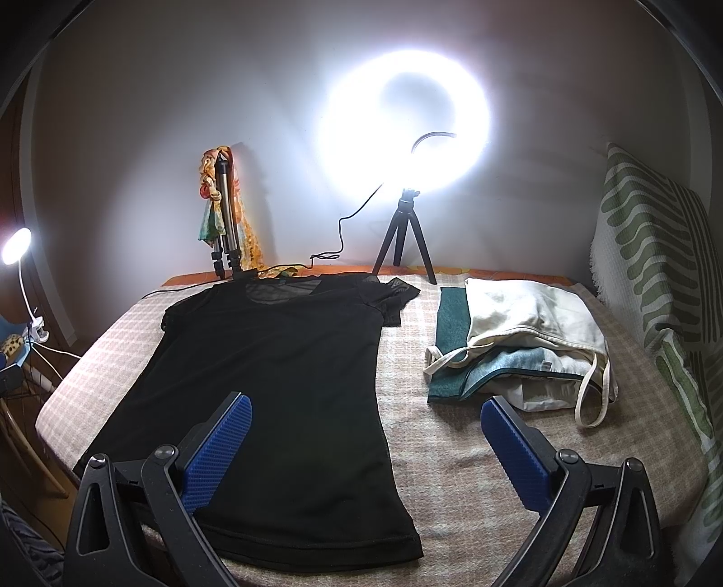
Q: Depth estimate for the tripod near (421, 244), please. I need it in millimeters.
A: 546 mm
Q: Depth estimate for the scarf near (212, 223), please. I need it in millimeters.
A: 561 mm
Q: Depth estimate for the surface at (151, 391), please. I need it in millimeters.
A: 305 mm
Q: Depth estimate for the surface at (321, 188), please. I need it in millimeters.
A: 578 mm
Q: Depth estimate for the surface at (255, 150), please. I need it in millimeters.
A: 530 mm
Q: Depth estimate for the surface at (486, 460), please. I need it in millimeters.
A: 233 mm
